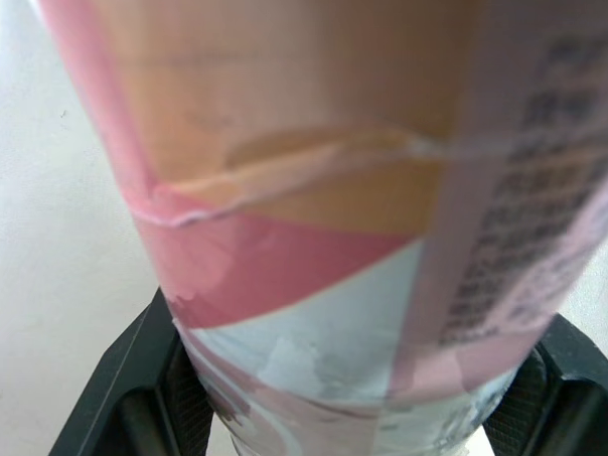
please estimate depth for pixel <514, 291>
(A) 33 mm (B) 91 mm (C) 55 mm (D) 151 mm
C
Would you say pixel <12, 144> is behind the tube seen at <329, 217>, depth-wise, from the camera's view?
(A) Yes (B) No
A
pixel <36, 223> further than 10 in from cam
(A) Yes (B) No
B
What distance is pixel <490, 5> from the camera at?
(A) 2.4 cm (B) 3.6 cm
B
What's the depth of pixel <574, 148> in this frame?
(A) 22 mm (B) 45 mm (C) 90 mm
B
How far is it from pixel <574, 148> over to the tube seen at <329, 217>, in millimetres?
30 mm
